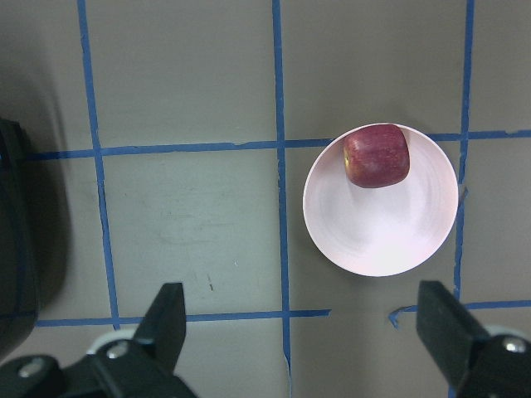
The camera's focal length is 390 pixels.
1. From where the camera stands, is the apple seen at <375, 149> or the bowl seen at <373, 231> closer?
apple
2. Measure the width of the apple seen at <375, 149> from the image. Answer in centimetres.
7
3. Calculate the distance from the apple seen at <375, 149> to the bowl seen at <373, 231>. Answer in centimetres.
14
